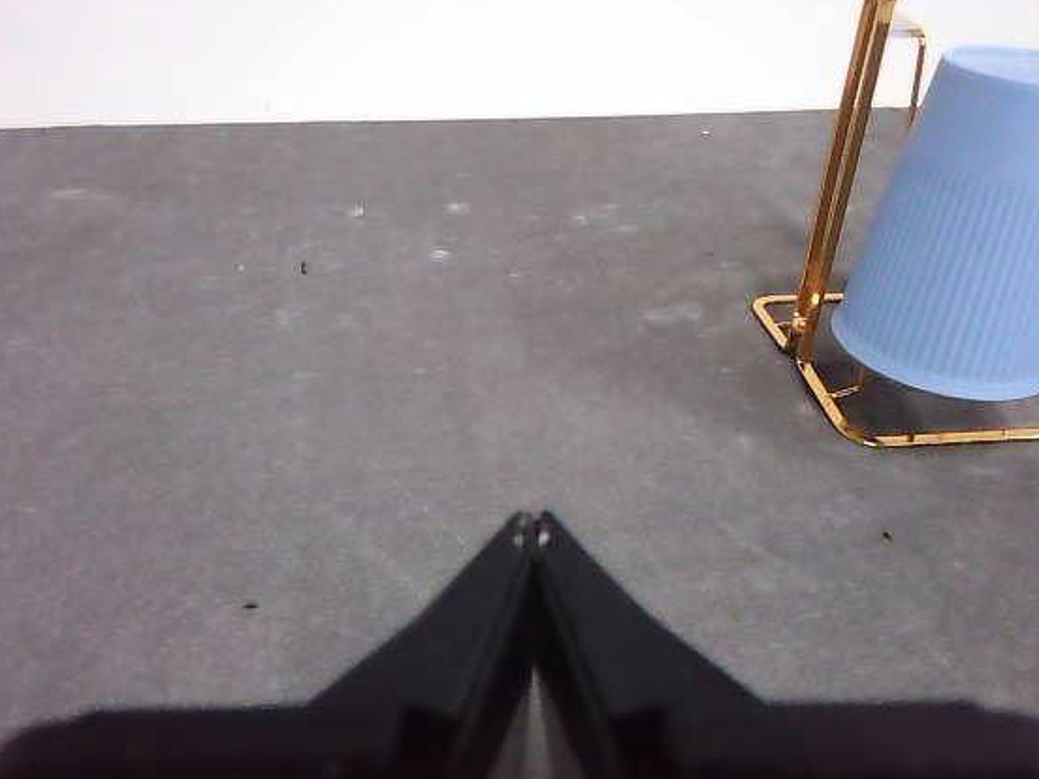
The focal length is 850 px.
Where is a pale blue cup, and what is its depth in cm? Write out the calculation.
Pixel: (959, 296)
Endpoints: (934, 390), (1018, 50)
Apparent size = sqrt((1018 - 934)^2 + (390 - 50)^2) = 350 px
Actual size ≈ 11.7 cm
Distance = focal length * actual size / apparent size = 850 * 11.7 / 350 = 28.4 cm
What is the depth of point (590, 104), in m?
0.731
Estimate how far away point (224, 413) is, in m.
0.360
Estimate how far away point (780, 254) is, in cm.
50.6
